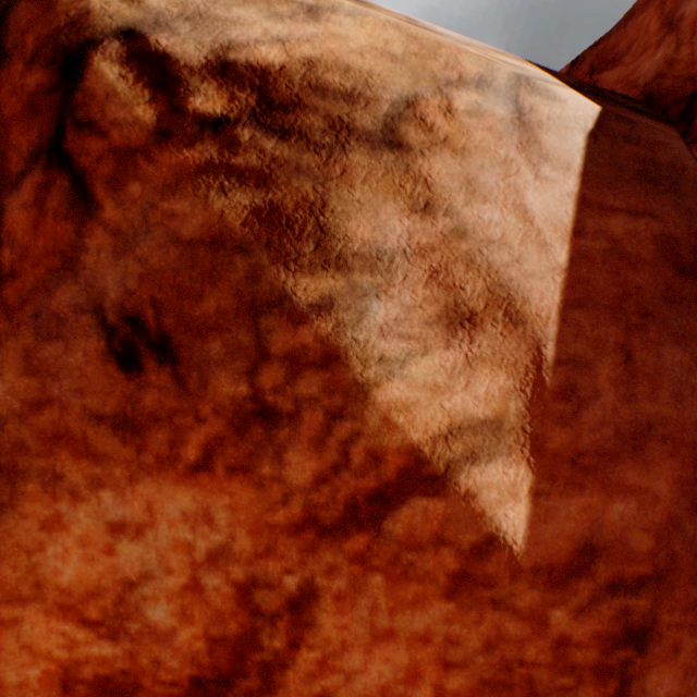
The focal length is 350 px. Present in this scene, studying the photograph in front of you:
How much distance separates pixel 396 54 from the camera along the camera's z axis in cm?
226

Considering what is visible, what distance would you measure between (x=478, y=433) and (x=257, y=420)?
1.23 meters

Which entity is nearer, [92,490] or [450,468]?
[450,468]

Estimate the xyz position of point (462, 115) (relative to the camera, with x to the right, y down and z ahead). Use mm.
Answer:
(721, -1473, 2207)

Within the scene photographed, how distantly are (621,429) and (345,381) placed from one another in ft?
5.74

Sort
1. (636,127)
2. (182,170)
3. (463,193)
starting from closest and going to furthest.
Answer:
(182,170)
(463,193)
(636,127)

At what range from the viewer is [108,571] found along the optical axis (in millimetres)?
2076

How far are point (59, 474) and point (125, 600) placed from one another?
33.6 inches

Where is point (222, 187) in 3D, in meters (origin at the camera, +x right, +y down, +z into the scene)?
(-0.66, -0.84, 1.83)

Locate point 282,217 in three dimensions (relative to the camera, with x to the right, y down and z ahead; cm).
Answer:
(-35, -70, 187)

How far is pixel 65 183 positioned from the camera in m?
1.85

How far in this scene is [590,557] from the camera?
1989 millimetres

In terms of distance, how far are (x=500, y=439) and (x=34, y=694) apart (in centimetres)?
331

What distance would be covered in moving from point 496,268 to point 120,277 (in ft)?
7.03

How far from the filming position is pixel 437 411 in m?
1.91

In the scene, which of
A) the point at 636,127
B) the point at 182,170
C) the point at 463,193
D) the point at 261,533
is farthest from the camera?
the point at 636,127

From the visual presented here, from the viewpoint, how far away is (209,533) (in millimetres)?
2004

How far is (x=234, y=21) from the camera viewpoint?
2.06 meters

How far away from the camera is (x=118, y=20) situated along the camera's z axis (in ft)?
6.19

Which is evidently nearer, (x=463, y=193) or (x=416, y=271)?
(x=416, y=271)

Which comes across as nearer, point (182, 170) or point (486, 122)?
point (182, 170)

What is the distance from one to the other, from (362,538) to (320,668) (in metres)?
0.86

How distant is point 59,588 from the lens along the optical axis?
2111 mm
